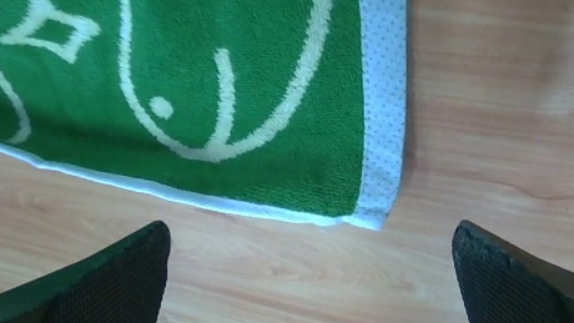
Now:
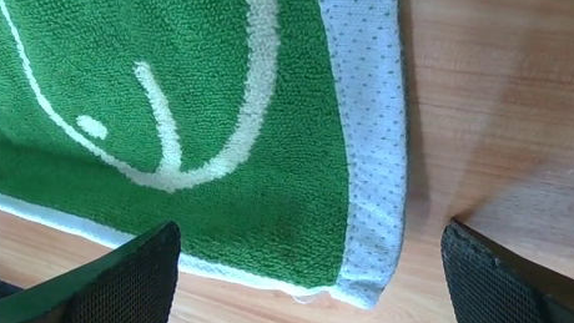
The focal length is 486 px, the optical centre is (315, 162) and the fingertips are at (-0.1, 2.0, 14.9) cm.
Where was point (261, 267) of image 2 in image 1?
[299, 203]
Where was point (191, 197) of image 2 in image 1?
[235, 164]
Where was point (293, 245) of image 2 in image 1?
[323, 185]
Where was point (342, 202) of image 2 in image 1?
[358, 150]
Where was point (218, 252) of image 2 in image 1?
[265, 196]
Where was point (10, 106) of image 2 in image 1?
[93, 92]
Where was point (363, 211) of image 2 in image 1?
[374, 154]
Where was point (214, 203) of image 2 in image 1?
[255, 166]
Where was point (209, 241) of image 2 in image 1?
[256, 189]
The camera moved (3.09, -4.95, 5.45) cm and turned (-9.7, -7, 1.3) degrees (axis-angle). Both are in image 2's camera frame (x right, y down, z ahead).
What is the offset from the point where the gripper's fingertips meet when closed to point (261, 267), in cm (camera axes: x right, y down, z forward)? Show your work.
In image 1: (299, 203)
Lens distortion: small
With the camera's turn undone = (299, 203) rotated by (9.7, 7, -1.3) degrees = (359, 120)
Parallax in y = 120 - 267 = -147 px
Pixels from centre = 120 - 162 = -42 px
Depth = (focal length * move down - pixels from centre * move ahead) / parallax = (486 * (-4.95) - (-42) * 5.45) / (-147) = (-2405.7 - (-228.9)) / (-147) = -2176.8 / (-147) = 14.8 cm
Right of the camera = (x - centre x) * depth / focal length = (261 - 315) * 14.8 / 486 = -1.6 cm
Down from the camera = (y - centre y) * depth / focal length = (267 - 162) * 14.8 / 486 = 3.2 cm
From the fingertips = (right, down, depth) - fingertips = (-1.6, 3.2, 14.8) - (-0.1, 2.0, 14.9) = (-1.5, 1.2, -0.1) cm
Between the fingers? yes
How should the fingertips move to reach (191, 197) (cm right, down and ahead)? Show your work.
In image 1: (235, 164)
Lens distortion: small
With the camera's turn undone = (235, 164) rotated by (9.7, 7, -1.3) degrees = (294, 83)
Parallax in y = 83 - 197 = -114 px
Pixels from centre = 83 - 162 = -79 px
Depth = (focal length * move down - pixels from centre * move ahead) / parallax = (486 * (-4.95) - (-79) * 5.45) / (-114) = (-2405.7 - (-430.55)) / (-114) = -1975.15 / (-114) = 17.3 cm
Right of the camera = (x - centre x) * depth / focal length = (191 - 315) * 17.3 / 486 = -4.4 cm
Down from the camera = (y - centre y) * depth / focal length = (197 - 162) * 17.3 / 486 = 1.2 cm
From the fingertips = (right, down, depth) - fingertips = (-4.4, 1.2, 17.3) - (-0.1, 2.0, 14.9) = (-4.3, -0.8, 2.4) cm
Between the fingers? no
